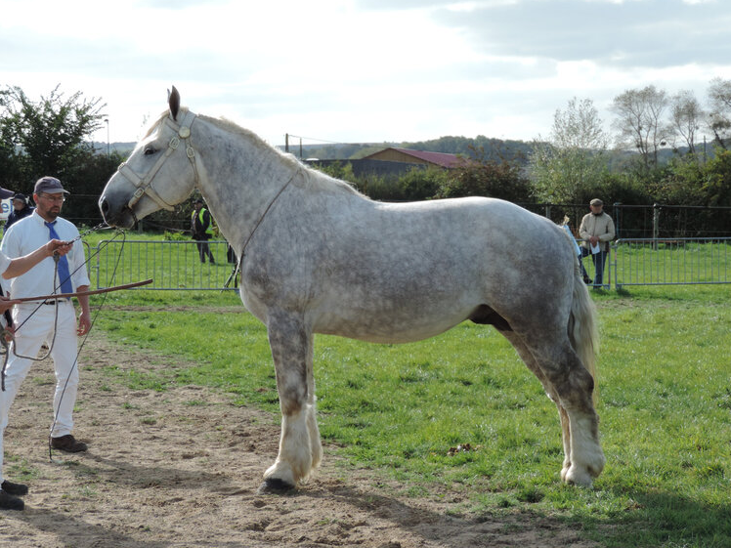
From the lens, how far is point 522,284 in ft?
16.2

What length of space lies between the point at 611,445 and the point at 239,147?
3.84 metres

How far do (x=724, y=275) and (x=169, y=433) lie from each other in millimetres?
15449

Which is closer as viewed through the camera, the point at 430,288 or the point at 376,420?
the point at 430,288

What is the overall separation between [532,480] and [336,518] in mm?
1514

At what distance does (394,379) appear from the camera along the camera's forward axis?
836 centimetres

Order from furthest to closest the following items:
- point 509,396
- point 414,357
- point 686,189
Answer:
point 686,189, point 414,357, point 509,396

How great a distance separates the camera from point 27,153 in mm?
31891

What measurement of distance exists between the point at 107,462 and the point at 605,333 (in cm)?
778

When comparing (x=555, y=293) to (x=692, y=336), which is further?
(x=692, y=336)

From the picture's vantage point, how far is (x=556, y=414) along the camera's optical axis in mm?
6839

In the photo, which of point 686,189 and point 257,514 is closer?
point 257,514

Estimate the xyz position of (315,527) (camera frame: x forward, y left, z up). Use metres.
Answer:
(4.40, 0.31, -1.58)

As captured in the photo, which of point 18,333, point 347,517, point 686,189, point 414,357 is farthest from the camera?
point 686,189

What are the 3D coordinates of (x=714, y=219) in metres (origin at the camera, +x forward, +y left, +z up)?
(29.22, -14.42, 2.26)

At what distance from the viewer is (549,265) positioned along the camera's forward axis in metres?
4.99

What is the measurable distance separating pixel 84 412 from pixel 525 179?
27.8m

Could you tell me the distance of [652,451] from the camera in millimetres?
5623

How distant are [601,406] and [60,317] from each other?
17.0 feet

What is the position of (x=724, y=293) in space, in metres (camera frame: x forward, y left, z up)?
(15.84, -8.04, -0.44)

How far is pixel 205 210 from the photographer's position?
20.2 m

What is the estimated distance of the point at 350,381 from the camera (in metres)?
8.25

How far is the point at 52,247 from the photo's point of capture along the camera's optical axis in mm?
5114
